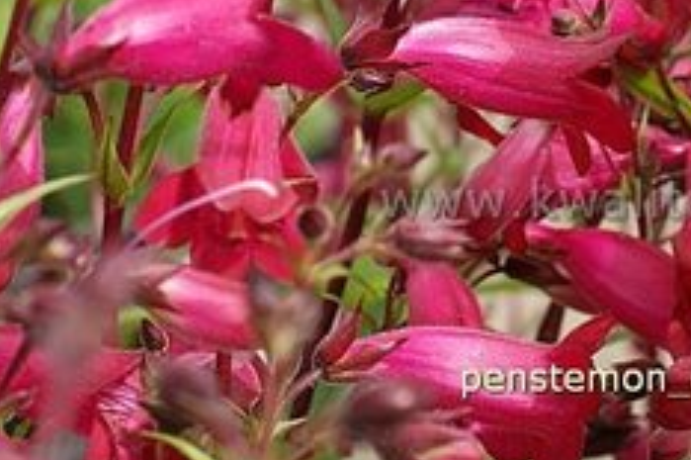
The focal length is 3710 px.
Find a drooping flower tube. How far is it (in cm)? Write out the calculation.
Position in the image: (203, 25)
Opposite edges: (60, 46), (318, 40)
Size in the image = sqrt((318 - 60)**2 + (46 - 40)**2) = 258 px
True size ~ 2.7 cm
Distance from the camera = focal length * true size / size in the image = 3710 * 2.7 / 258 = 38.8 cm
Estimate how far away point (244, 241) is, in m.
0.422
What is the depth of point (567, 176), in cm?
46.4
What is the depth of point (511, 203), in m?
0.447
